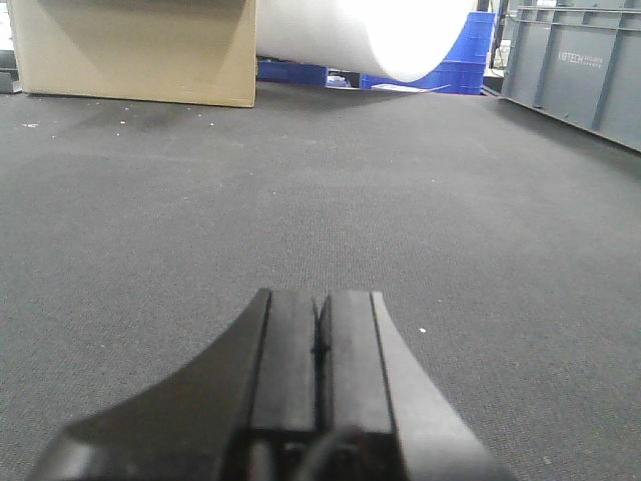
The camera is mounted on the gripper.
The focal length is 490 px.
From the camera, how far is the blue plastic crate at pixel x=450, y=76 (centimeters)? 153.9 cm, roughly.
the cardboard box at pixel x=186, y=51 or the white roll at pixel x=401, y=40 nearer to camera The cardboard box is nearer.
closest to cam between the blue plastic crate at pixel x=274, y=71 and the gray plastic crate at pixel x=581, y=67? The gray plastic crate is nearer.
